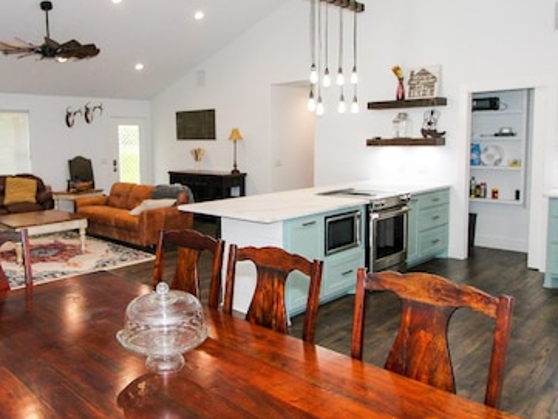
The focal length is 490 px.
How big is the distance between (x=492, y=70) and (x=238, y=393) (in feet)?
18.4

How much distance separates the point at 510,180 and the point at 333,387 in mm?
5948

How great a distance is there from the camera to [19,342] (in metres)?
1.73

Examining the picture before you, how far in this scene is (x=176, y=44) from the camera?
794 centimetres

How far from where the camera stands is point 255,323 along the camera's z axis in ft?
6.87

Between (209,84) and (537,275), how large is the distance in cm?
588

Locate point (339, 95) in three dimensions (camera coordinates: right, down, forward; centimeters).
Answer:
(82, -163, 718)

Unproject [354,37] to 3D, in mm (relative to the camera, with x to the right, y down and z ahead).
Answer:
(1009, -2377, 6978)

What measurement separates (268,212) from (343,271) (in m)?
1.03

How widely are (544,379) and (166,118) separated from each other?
318 inches

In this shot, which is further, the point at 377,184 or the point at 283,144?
the point at 283,144

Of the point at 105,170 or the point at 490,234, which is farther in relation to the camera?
the point at 105,170

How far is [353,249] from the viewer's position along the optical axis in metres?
4.63

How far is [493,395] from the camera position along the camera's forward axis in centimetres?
162

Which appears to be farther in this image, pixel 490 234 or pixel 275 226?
pixel 490 234

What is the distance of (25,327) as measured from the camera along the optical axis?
187 centimetres

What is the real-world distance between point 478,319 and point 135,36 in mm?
5943

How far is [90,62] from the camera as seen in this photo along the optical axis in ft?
25.3

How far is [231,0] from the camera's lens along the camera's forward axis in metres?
7.07

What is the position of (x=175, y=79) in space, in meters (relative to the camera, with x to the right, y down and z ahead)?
(-2.05, -2.56, 9.42)

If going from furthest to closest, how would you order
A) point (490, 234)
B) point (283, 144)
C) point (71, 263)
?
point (283, 144)
point (490, 234)
point (71, 263)

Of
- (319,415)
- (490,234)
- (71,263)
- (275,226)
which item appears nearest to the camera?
(319,415)

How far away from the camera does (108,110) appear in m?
9.43
